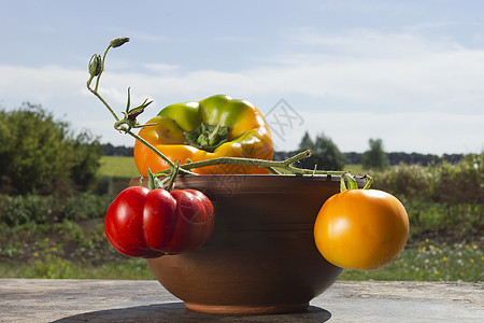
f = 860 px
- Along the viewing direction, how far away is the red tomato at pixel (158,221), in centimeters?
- Approximately 60.5 centimeters.
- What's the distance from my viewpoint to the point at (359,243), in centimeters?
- Approximately 61.5 centimeters.
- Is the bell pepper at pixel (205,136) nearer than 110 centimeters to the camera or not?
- Yes.
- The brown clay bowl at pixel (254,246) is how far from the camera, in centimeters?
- Approximately 64.7 centimeters.
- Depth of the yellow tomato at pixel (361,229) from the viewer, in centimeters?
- Approximately 61.3 centimeters.
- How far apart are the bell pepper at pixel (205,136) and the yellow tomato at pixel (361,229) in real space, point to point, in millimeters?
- Approximately 181 millimeters.
